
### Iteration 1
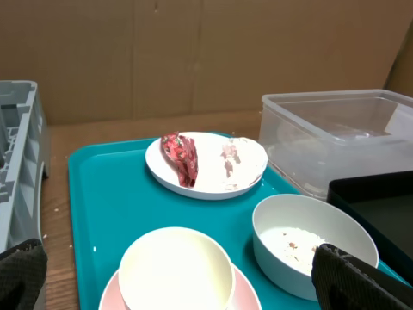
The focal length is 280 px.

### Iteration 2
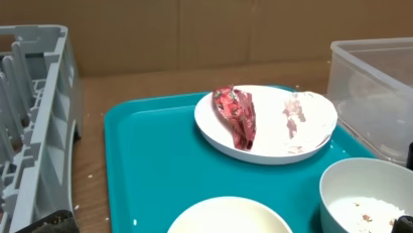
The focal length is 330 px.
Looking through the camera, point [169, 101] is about 50 cm away.
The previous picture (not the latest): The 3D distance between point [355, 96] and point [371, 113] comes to 8 cm.
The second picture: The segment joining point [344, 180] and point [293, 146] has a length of 9 cm.
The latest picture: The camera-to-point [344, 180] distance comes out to 33 cm.
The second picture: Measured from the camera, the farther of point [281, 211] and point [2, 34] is point [2, 34].
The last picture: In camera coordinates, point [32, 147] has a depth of 25 cm.
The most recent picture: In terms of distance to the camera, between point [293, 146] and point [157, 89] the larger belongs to point [157, 89].
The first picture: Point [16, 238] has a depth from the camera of 21 cm.
